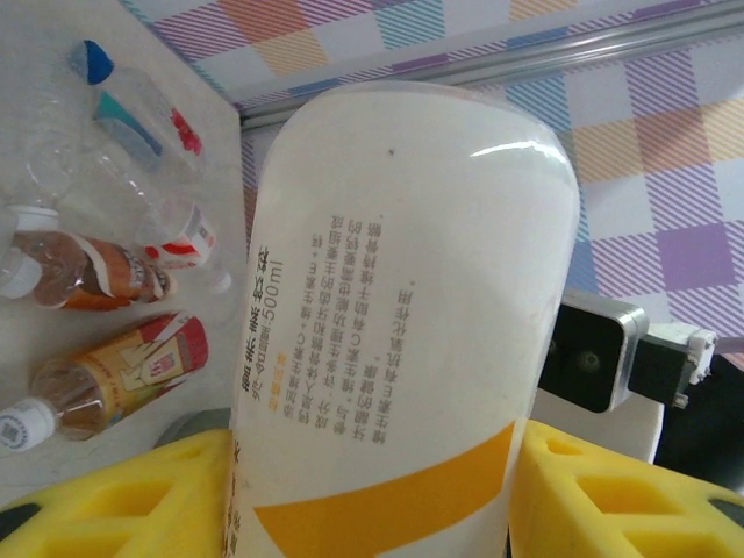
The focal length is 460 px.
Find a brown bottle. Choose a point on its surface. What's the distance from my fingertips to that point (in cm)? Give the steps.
Where the fingertips would meet: at (369, 453), depth: about 9.3 cm
Brown bottle: at (84, 392), depth: about 32.1 cm
Forward = object depth - fingertip depth = 32.1 - 9.3 = 22.8 cm
Right of the fingertips: about -20.0 cm
Down from the fingertips: about 4.4 cm
Total distance = sqrt(forward^2 + right^2 + down^2) = sqrt(22.8^2 + (-20.0)^2 + 4.4^2) = 30.6 cm
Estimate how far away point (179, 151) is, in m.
0.480
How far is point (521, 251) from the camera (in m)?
0.074
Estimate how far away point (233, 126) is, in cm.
72.0
